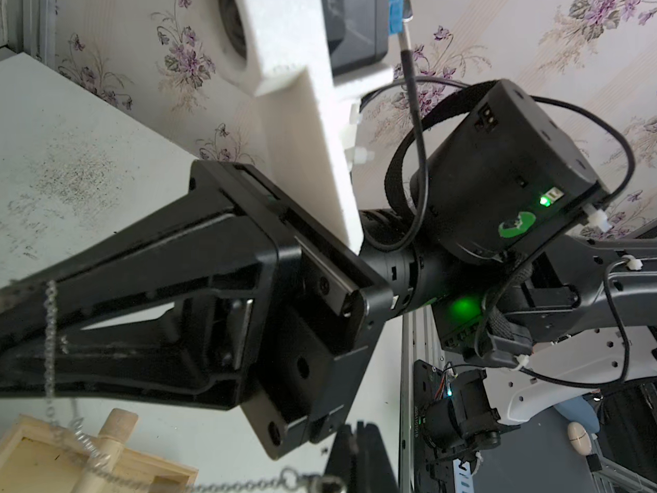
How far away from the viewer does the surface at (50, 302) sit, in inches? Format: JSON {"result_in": 3.8}
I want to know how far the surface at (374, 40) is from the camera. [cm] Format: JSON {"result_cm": 9.9}
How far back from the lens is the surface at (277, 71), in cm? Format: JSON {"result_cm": 8.9}
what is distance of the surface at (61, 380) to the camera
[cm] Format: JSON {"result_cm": 10.5}
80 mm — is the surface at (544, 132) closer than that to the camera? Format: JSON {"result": false}
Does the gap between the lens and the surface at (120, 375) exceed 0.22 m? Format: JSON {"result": false}
